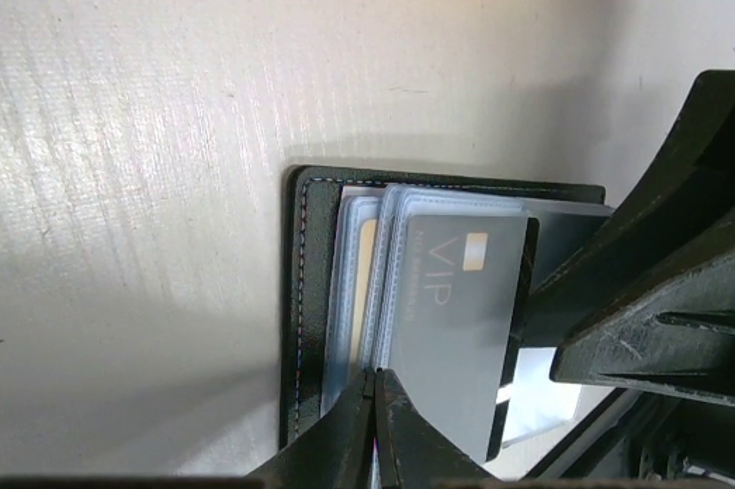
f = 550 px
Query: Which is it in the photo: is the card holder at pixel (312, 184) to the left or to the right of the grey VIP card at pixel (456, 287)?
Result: left
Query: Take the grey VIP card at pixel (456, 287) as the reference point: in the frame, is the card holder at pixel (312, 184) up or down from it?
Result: up
